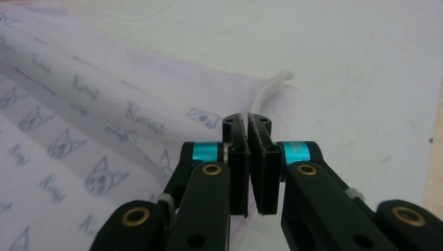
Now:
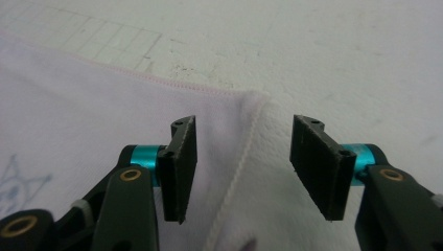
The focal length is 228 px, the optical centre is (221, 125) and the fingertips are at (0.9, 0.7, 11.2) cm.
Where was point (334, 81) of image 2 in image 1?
[324, 112]
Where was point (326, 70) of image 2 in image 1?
[319, 105]
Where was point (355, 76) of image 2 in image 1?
[339, 111]
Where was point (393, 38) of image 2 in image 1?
[370, 89]
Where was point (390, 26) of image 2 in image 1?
[369, 81]
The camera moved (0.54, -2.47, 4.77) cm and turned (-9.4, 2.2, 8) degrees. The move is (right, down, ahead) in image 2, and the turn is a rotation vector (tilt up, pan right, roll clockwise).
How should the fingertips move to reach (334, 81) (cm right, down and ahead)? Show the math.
Match in image 1: (324, 112)
Lens distortion: small
Without the rotation = (324, 112) rotated by (9.4, -2.2, -8) degrees = (311, 60)
Parallax in x = 311 - 334 = -23 px
Pixels from centre = 311 - 221 = 90 px
Depth = (focal length · move right - pixels from centre · move ahead) / parallax = (228 · 0.54 - 90 · 4.77) / (-23) = (123.12 - 429.3) / (-23) = -306.18 / (-23) = 13.3 cm
Right of the camera = (x - centre x) · depth / focal length = (334 - 221) · 13.3 / 228 = 6.6 cm
Down from the camera = (y - centre y) · depth / focal length = (81 - 125) · 13.3 / 228 = -2.6 cm
From the fingertips = (right, down, depth) - fingertips = (6.6, -2.6, 13.3) - (0.9, 0.7, 11.2) = (5.7, -3.3, 2.1) cm
Between the fingers? no
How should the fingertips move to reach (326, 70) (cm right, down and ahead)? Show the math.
Match in image 1: (319, 105)
Lens distortion: small
Without the rotation = (319, 105) rotated by (9.4, -2.2, -8) degrees = (305, 54)
Parallax in x = 305 - 326 = -21 px
Pixels from centre = 305 - 221 = 84 px
Depth = (focal length · move right - pixels from centre · move ahead) / parallax = (228 · 0.54 - 84 · 4.77) / (-21) = (123.12 - 400.68) / (-21) = -277.56 / (-21) = 13.2 cm
Right of the camera = (x - centre x) · depth / focal length = (326 - 221) · 13.2 / 228 = 6.1 cm
Down from the camera = (y - centre y) · depth / focal length = (70 - 125) · 13.2 / 228 = -3.2 cm
From the fingertips = (right, down, depth) - fingertips = (6.1, -3.2, 13.2) - (0.9, 0.7, 11.2) = (5.2, -3.9, 2.0) cm
Between the fingers? no
